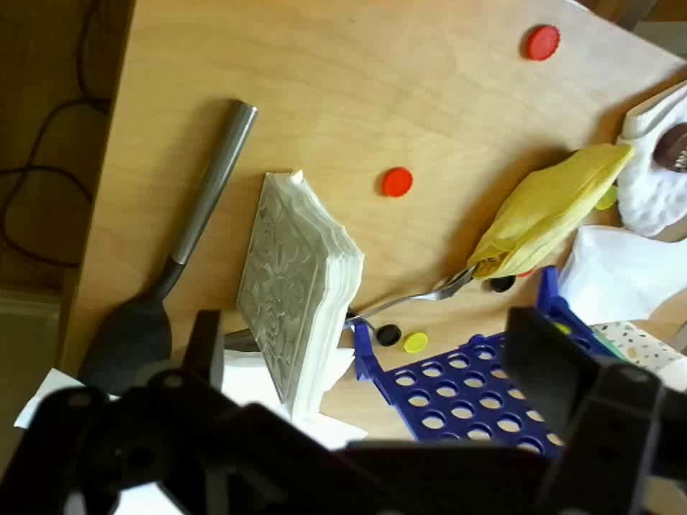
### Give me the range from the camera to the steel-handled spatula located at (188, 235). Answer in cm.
50 cm

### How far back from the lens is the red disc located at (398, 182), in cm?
54 cm

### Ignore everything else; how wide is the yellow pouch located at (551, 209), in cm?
8 cm

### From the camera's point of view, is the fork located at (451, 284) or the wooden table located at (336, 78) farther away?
the fork

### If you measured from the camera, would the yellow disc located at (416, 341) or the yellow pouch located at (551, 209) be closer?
the yellow pouch

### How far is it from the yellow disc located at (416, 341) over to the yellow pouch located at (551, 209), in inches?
9 in

